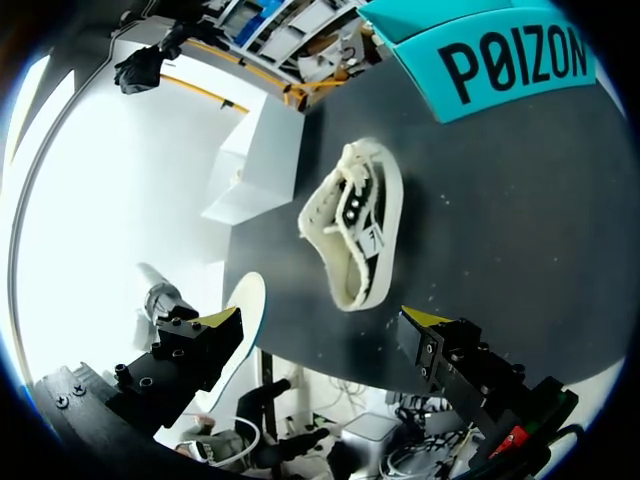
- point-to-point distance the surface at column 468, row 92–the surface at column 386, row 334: 35.9 centimetres
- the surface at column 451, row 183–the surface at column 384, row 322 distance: 21.2 centimetres
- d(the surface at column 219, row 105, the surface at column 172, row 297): 190.3 centimetres
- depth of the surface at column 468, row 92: 18.3 centimetres
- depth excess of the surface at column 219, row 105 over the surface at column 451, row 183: 127.6 centimetres
